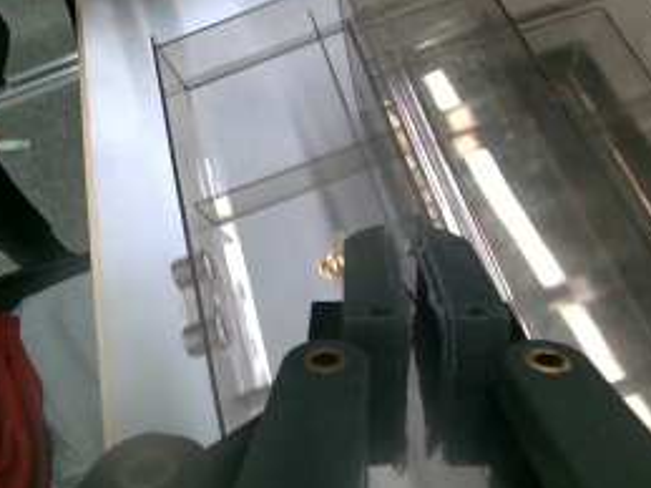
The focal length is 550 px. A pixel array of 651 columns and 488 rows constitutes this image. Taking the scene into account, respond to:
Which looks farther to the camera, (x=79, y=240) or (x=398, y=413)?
(x=79, y=240)

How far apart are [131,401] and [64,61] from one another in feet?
4.10

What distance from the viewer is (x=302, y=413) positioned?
0.203 feet

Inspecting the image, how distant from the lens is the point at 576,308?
144 millimetres

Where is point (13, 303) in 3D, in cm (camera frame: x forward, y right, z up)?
(51.0, -28.2, -5.4)

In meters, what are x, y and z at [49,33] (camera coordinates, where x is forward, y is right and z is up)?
(1.346, -0.668, 0.509)

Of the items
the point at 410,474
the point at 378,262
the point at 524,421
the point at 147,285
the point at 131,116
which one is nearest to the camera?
the point at 524,421

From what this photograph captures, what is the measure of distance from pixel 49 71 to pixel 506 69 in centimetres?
135.8

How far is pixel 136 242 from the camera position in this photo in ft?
0.99

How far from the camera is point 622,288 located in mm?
143

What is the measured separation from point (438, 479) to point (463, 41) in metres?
0.17

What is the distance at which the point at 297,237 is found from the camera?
28.0 centimetres

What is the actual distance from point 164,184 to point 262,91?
7.8cm

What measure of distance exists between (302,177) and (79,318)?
0.22 metres

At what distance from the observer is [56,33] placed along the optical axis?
4.398ft

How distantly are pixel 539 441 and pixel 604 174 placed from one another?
121mm

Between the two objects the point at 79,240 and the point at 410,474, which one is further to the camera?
the point at 79,240

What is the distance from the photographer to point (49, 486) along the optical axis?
0.36 m

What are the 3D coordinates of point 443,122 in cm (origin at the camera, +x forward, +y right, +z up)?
(17.5, 3.8, 3.9)

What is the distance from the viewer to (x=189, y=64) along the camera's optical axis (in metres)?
0.23

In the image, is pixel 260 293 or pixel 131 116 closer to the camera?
pixel 260 293

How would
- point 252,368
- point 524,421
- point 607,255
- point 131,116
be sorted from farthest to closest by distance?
point 131,116 → point 252,368 → point 607,255 → point 524,421

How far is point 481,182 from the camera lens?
0.538 feet
